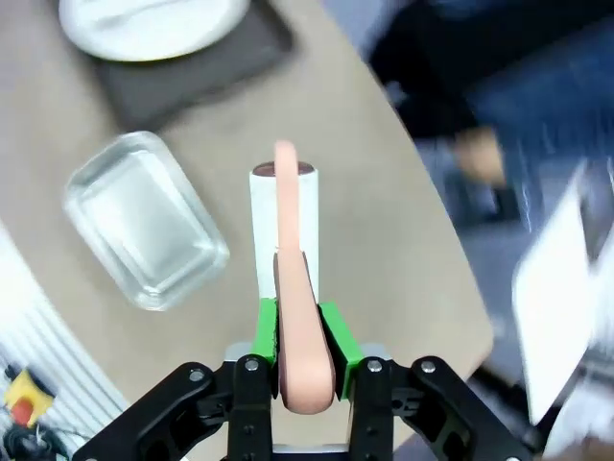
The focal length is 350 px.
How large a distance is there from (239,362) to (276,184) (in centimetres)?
10.1

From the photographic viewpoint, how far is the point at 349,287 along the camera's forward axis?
1.693ft

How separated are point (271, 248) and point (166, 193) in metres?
0.229

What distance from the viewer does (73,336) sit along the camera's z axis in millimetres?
373

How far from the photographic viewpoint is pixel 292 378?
0.108 metres

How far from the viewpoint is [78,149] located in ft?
1.208

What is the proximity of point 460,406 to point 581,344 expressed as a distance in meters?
1.241

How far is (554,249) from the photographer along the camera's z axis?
761 millimetres

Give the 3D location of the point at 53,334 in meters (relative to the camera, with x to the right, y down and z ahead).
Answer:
(-0.446, 0.172, 0.477)

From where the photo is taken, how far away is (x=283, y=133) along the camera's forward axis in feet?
1.539

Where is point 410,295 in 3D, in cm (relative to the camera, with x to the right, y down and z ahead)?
(17.1, 9.8, 55.9)

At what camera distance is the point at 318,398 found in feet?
0.349

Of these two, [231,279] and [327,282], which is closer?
[231,279]

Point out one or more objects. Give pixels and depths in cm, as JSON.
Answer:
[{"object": "roll", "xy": [263, 221], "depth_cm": 20.0}]

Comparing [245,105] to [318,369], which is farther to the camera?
[245,105]

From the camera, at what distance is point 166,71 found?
1.321 feet

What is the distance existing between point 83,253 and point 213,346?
0.696 ft

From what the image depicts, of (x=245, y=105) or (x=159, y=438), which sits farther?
(x=245, y=105)
